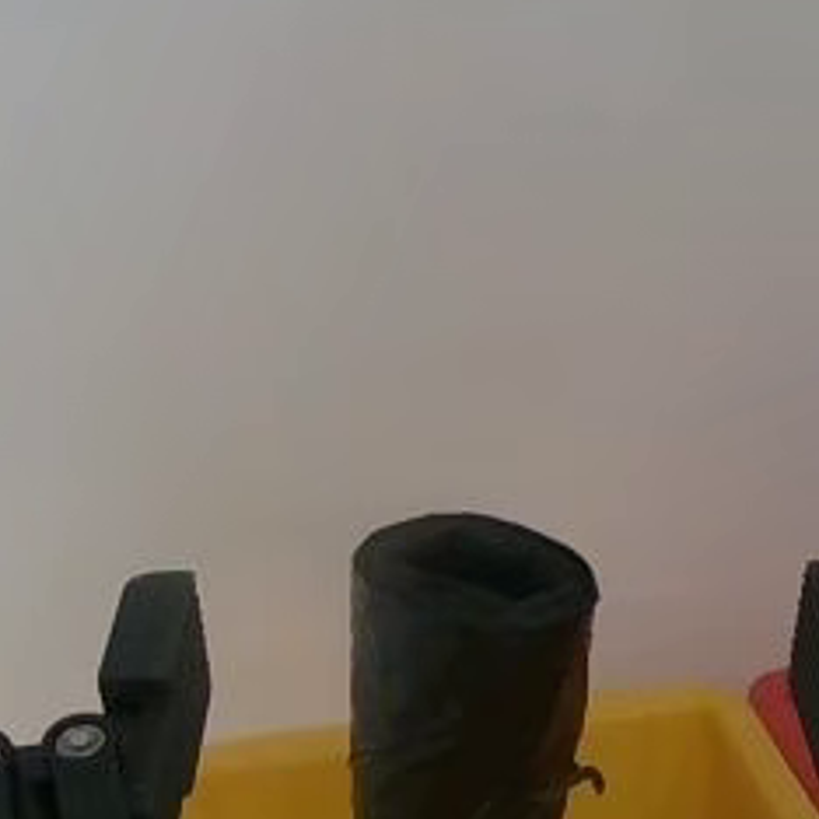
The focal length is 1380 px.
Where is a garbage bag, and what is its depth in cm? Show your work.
Position in the image: (474, 607)
Edges: (351, 715), (582, 715)
Size in the image = 582 − 351 = 231 px
Real size ≈ 4.7 cm
Distance from the camera = focal length × real size ÷ size in the image = 1380 × 4.7 ÷ 231 = 28.1 cm
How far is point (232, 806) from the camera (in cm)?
39.0
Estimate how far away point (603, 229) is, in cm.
40.1
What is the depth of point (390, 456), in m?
0.42
